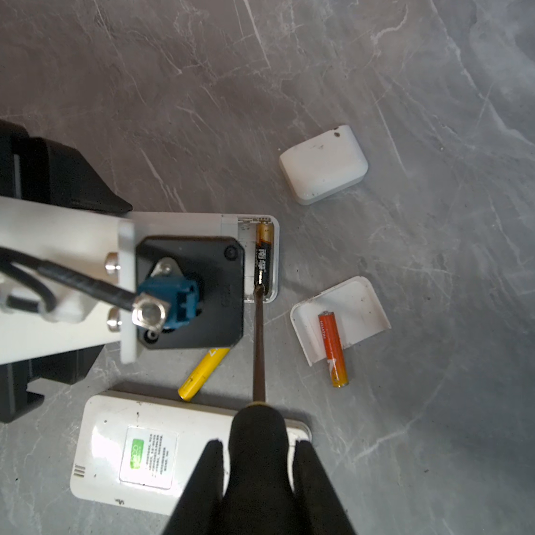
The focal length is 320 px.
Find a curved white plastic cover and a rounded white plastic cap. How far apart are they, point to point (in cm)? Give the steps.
Curved white plastic cover: pixel (355, 304), depth ≈ 20.7 cm
Rounded white plastic cap: pixel (323, 164), depth ≈ 21.6 cm
Difference in the image plane ≈ 9.0 cm
Depth difference = 21.6 − 20.7 = 0.9 cm
Distance = √(difference in the image plane² + depth difference²) = √(9.0² + 0.9²) = 9.0 cm
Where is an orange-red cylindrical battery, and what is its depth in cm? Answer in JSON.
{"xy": [332, 349], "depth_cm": 19.7}
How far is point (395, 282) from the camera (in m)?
0.21
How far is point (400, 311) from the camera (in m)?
0.21
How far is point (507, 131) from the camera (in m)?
0.23
